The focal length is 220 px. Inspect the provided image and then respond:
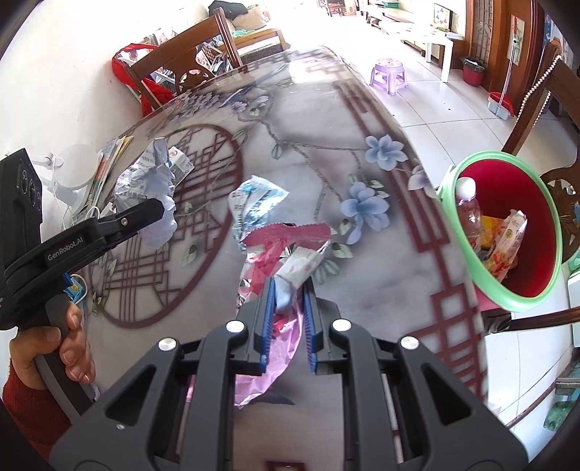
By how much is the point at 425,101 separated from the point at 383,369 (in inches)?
73.43

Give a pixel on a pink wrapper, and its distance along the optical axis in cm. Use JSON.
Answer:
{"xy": [279, 253], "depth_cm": 12.2}

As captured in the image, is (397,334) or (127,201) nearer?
(127,201)

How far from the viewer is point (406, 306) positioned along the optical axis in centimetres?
17.7

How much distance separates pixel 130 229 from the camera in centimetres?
12.3

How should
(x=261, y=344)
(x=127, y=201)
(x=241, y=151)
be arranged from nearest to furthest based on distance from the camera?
(x=261, y=344) < (x=127, y=201) < (x=241, y=151)

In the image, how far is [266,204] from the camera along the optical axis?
23.9cm

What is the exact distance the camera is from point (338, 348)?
2.70 inches

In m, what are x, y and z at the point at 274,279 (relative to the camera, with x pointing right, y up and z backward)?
(-0.007, -0.026, -0.109)

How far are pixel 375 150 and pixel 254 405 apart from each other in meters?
0.332

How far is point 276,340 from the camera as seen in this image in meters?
0.114

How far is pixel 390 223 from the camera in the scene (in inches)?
8.54

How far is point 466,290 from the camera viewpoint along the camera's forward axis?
16.1cm

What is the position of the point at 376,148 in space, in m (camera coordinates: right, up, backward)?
(0.115, 0.103, -0.264)

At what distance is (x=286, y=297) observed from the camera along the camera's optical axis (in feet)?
0.358

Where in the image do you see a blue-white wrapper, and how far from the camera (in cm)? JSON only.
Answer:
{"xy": [253, 199], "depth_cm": 23.5}

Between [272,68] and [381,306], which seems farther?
[272,68]

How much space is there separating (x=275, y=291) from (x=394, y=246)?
150 millimetres

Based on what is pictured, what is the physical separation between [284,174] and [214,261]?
141mm
